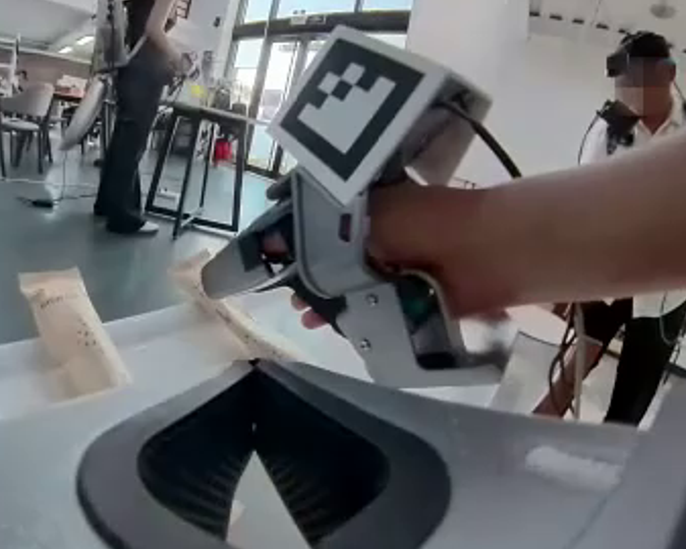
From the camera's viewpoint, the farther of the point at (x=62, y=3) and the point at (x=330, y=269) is the point at (x=62, y=3).
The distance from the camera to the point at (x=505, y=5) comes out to 230 cm.
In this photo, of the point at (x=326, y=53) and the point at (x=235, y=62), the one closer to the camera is the point at (x=326, y=53).
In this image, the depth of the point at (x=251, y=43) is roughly 423 cm.
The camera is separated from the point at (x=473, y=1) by 262 cm.
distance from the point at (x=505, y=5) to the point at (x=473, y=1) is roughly 53 cm
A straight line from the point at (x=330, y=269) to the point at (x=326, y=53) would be 10 cm long.
